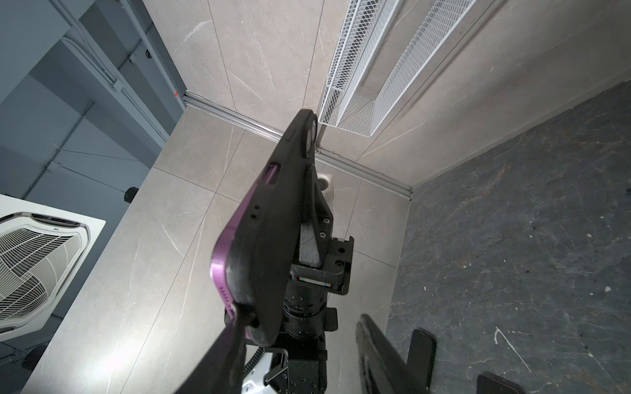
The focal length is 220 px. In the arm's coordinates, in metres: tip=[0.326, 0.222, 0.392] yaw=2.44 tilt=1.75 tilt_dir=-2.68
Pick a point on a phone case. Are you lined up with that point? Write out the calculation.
Phone case: at (273, 211)
Spot straight below the gripper: (299, 323)
Offset right in the image: about 0.034 m, after correcting for the viewing angle (in raw pixels, the point is left of the landing spot)
Offset up in the image: about 0.016 m
Image right, in the arm's axes = (cos(yaw), sin(yaw)) = (cos(2.44), sin(2.44)) = (-0.764, 0.645)
Image up, in the arm's axes = (-sin(yaw), cos(yaw)) = (-0.645, -0.764)
Move = offset right * image right + offset up * image up = 0.034 * (-0.764, 0.645) + 0.016 * (-0.645, -0.764) = (-0.036, 0.010) m
Target = tip + move = (0.326, 0.222) + (-0.036, 0.010) = (0.290, 0.232) m
Length of the move = sqrt((-0.036)^2 + 0.010^2) = 0.037 m
Lined up (within 0.02 m)? 0.037 >= 0.02, so no
